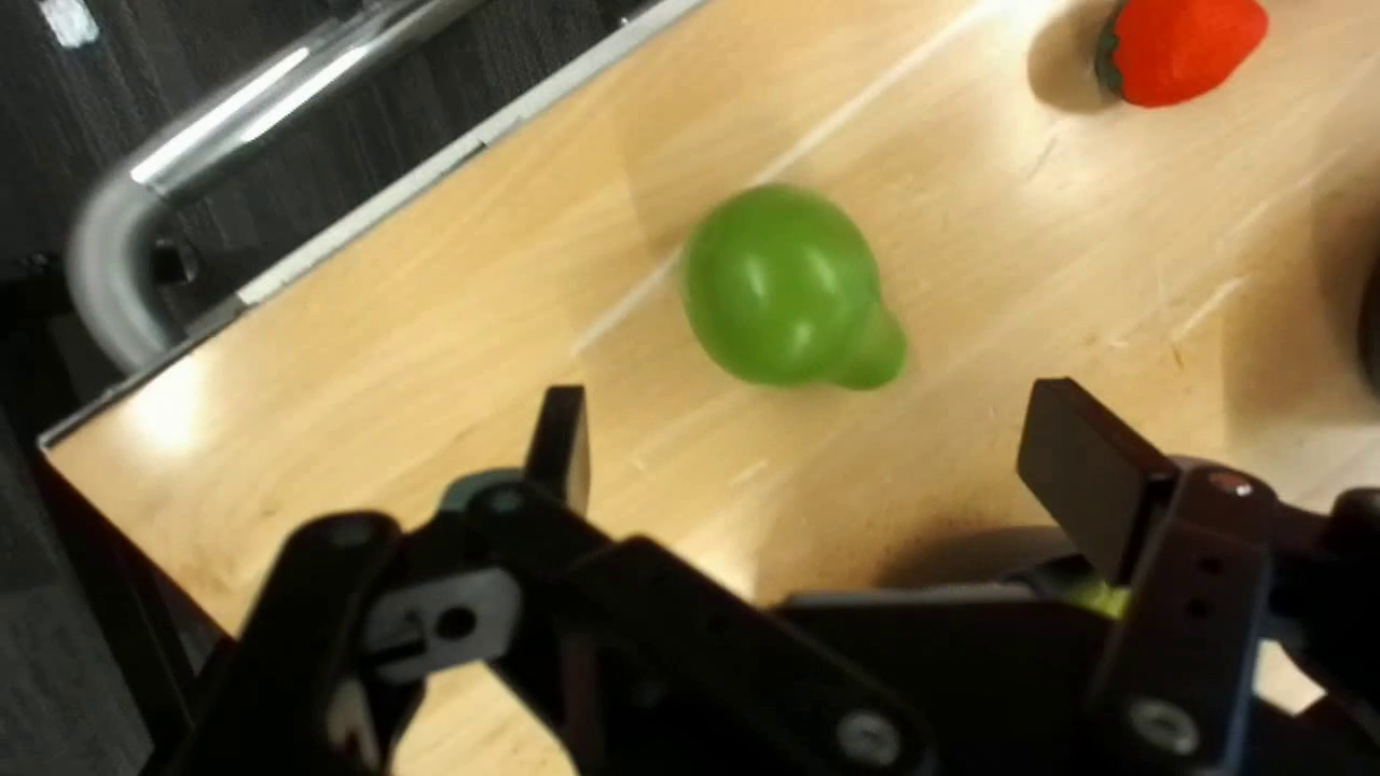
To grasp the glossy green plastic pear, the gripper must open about 6.1 centimeters.
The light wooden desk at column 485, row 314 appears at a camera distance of 28.8 centimeters.
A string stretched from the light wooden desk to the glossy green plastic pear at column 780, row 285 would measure 11.7 centimeters.
